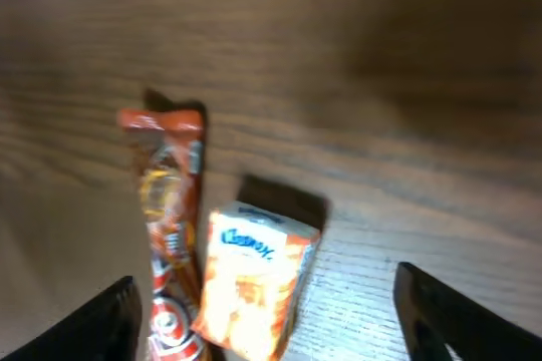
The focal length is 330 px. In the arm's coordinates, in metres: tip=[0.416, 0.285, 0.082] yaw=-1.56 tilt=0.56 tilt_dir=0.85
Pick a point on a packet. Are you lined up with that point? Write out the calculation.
Packet: pixel (262, 244)
Spot straight below the gripper: (314, 246)
Gap right in the image ≈ -0.023 m
Gap up in the image ≈ 0.000 m
Image right, in the arm's axes = (cos(yaw), sin(yaw)) = (cos(-1.56), sin(-1.56)) = (0.011, -1.000)
Image up, in the arm's axes = (-sin(yaw), cos(yaw)) = (1.000, 0.011)
Move = gap right · image right + gap up · image up = -0.023 · (0.011, -1.000) + 0.000 · (1.000, 0.011) = (0.000, 0.023) m
Target = tip + move = (0.416, 0.285) + (0.000, 0.023) = (0.416, 0.308) m
Distance to move = √(0.000² + 0.023²) = 0.023 m
Lined up (within 0.02 m)? 0.023 ≥ 0.02, so no
